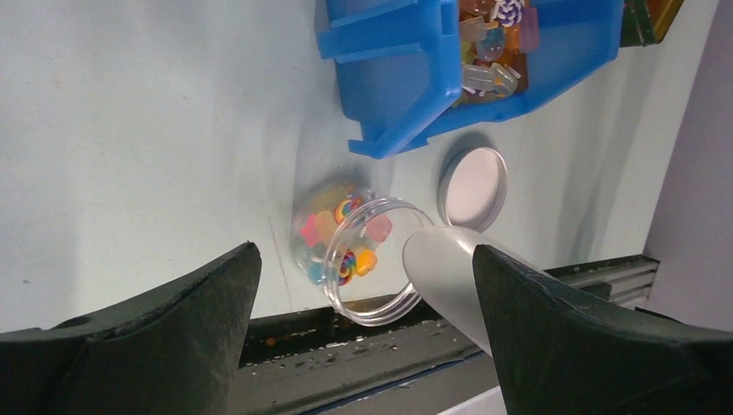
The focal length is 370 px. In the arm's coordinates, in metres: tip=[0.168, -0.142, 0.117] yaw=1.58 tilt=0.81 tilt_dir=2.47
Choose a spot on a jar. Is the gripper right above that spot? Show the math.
Jar: pixel (354, 225)
Where the gripper would land: (266, 194)
Offset right in the picture: about 0.033 m
Offset up in the picture: about -0.012 m
Picture right, in the arm's axes = (cos(yaw), sin(yaw)) = (cos(1.58), sin(1.58)) = (-0.009, 1.000)
Picture up, in the arm's axes = (-sin(yaw), cos(yaw)) = (-1.000, -0.009)
Move = offset right * picture right + offset up * picture up = 0.033 * (-0.009, 1.000) + (-0.012) * (-1.000, -0.009) = (0.012, 0.033) m
Goal = tip + move = (0.168, -0.142) + (0.012, 0.033) = (0.180, -0.109) m
Distance to move = sqrt(0.012^2 + 0.033^2) = 0.035 m
Lined up (within 0.02 m)? 0.035 >= 0.02, so no
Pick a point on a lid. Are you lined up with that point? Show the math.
Lid: pixel (472, 186)
Where the gripper would land: (266, 194)
Offset right in the picture: about 0.197 m
Offset up in the picture: about -0.021 m (measured parallel to the ground, though from here the point appears above the landing spot)
Picture right, in the arm's axes = (cos(yaw), sin(yaw)) = (cos(1.58), sin(1.58)) = (-0.009, 1.000)
Picture up, in the arm's axes = (-sin(yaw), cos(yaw)) = (-1.000, -0.009)
Move = offset right * picture right + offset up * picture up = 0.197 * (-0.009, 1.000) + (-0.021) * (-1.000, -0.009) = (0.019, 0.197) m
Goal = tip + move = (0.168, -0.142) + (0.019, 0.197) = (0.187, 0.055) m
Distance to move = sqrt(0.019^2 + 0.197^2) = 0.198 m
Lined up (within 0.02 m)? 0.198 >= 0.02, so no
